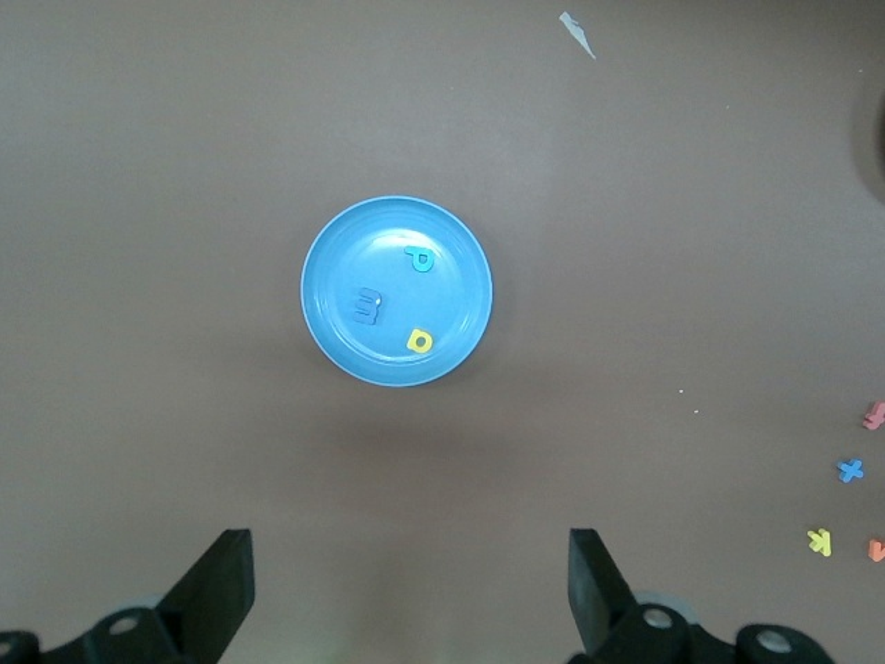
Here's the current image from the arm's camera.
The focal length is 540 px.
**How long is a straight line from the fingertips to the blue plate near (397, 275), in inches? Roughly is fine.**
From the fingertips, the distance to the blue plate comes to 17in.

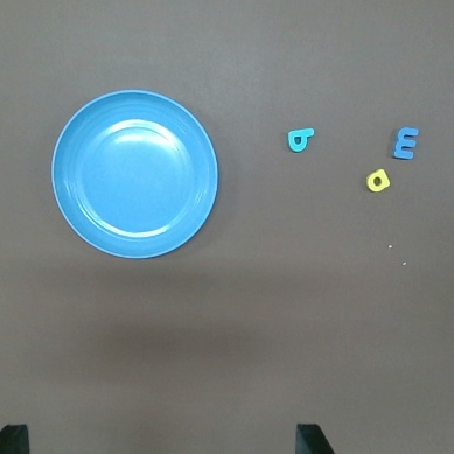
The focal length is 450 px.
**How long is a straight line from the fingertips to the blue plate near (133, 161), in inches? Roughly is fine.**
From the fingertips, the distance to the blue plate comes to 17in.

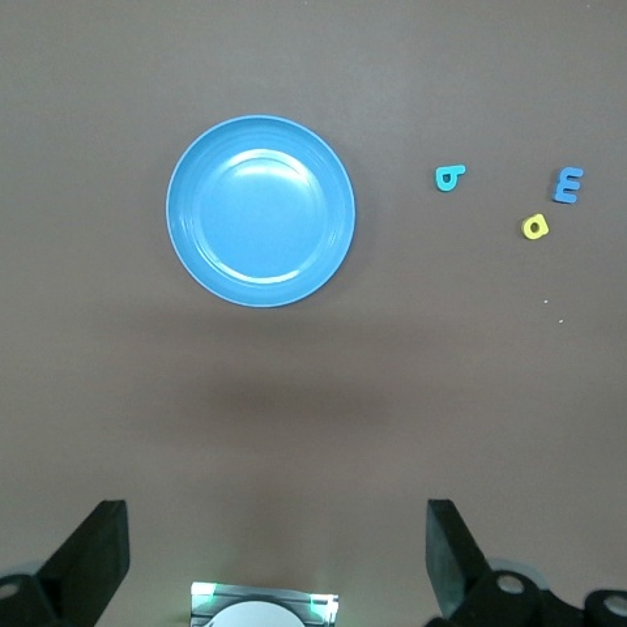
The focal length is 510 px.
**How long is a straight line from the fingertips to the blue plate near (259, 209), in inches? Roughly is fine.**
From the fingertips, the distance to the blue plate comes to 17in.

